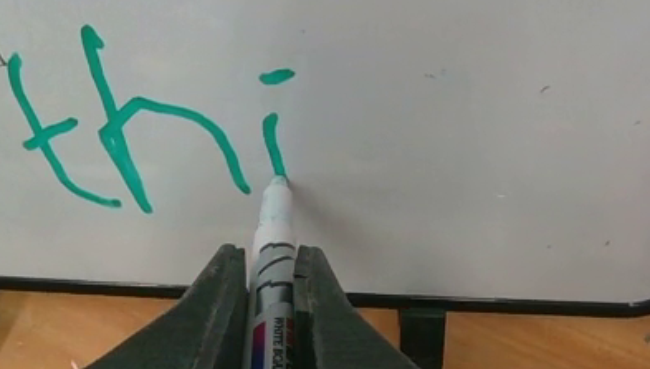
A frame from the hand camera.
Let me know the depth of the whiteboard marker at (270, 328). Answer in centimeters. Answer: Close to 11.8 centimeters.
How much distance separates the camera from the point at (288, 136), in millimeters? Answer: 194 millimeters.
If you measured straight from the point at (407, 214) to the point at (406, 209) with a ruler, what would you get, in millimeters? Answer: Estimated: 2 millimeters.
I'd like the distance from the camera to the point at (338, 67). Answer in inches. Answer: The camera is 7.1 inches from the point at (338, 67).
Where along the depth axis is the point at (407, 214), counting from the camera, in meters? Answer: Around 0.204 meters.
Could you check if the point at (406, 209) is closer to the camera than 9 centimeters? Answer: No
